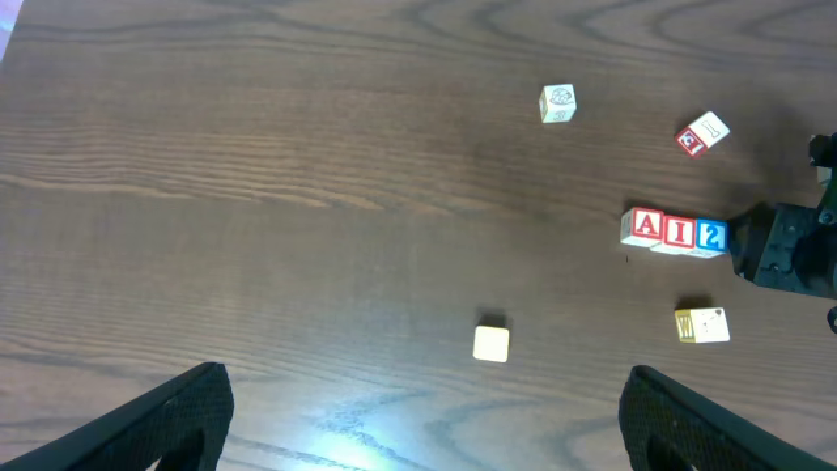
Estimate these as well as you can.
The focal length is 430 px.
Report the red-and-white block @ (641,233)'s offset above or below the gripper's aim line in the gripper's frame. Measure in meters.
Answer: down: 0.105 meters
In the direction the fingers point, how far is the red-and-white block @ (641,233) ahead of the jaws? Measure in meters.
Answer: 0.296 meters
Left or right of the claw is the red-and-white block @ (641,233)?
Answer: right
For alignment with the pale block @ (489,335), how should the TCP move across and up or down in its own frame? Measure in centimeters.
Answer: right: 6.3 centimeters, then down: 18.4 centimeters
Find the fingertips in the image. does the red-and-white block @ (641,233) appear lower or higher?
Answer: higher
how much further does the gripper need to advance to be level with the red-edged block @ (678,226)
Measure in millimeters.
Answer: 297 millimeters
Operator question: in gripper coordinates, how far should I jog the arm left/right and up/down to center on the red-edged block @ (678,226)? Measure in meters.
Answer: right: 0.246 meters, then down: 0.098 meters
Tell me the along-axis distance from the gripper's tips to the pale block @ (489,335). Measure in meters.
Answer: 0.243 meters
